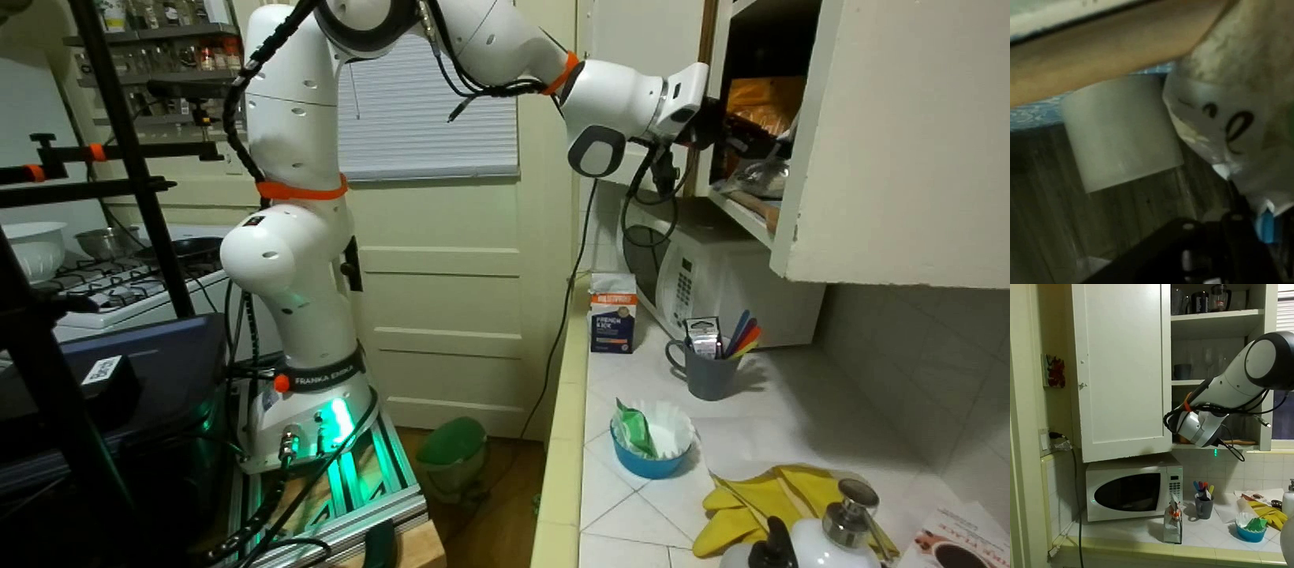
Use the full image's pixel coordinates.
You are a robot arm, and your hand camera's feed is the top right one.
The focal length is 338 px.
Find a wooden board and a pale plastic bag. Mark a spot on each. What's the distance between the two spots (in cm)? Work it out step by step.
Wooden board: at (1030, 69), depth ~ 9.4 cm
Pale plastic bag: at (1247, 105), depth ~ 11.4 cm
Gap in the image plane ~ 6.4 cm
Depth gap = 11.4 - 9.4 = 2.0 cm
Total distance = sqrt(gap in the image plane**2 + depth gap**2) = sqrt(6.4**2 + 2.0**2) = 6.7 cm
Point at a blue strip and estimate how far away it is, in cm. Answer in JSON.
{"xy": [1268, 227], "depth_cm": 14.1}
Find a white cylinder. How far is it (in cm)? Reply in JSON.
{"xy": [1122, 134], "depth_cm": 16.4}
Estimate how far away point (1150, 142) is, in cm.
16.8
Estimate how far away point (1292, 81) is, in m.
0.112
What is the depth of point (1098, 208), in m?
0.270
